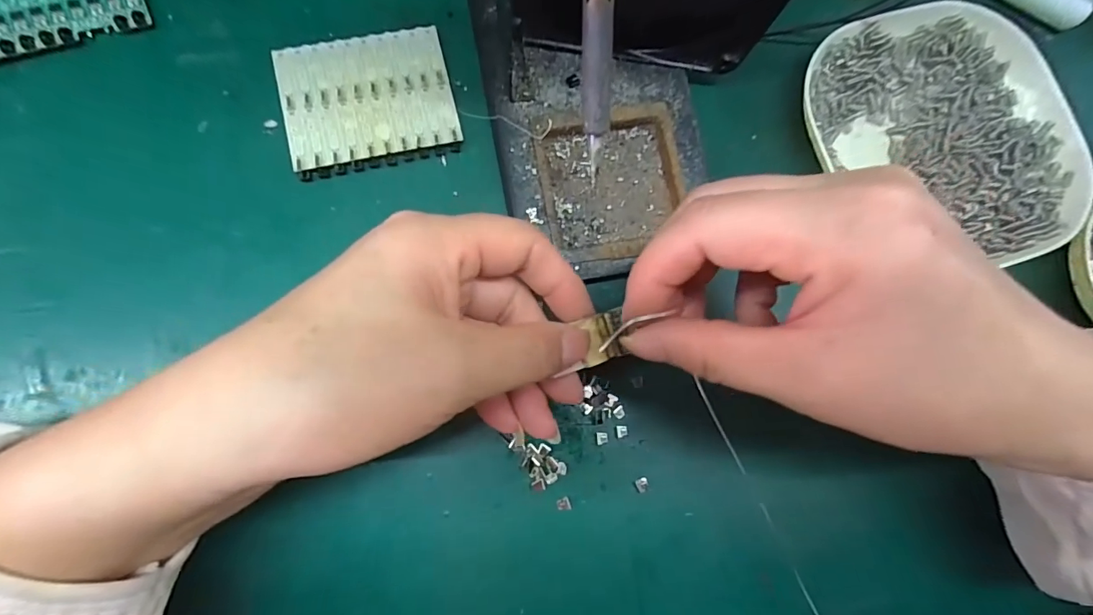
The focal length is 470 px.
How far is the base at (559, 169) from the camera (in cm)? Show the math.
Opposite edges: (579, 57), (580, 276)
Physical size ≈ 10.8 cm
Apparent size = √((580 - 579)² + (276 - 57)²) = 219 px
Distance = focal length × physical size / apparent size = 470 × 10.8 / 219 = 23.2 cm
